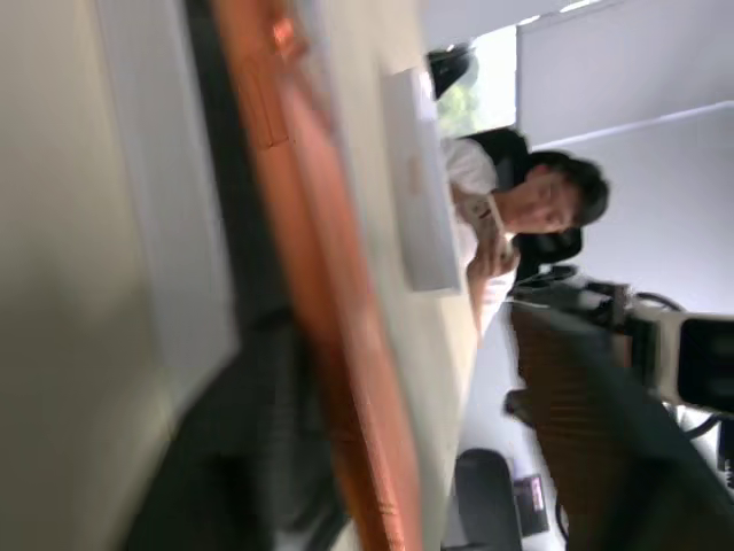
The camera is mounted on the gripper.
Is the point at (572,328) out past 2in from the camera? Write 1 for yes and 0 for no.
1
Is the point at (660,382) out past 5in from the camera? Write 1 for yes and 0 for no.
1
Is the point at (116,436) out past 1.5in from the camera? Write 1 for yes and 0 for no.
1
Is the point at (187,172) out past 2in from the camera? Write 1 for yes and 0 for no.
1
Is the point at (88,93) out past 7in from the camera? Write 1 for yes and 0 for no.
0
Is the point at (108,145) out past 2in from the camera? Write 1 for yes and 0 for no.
1
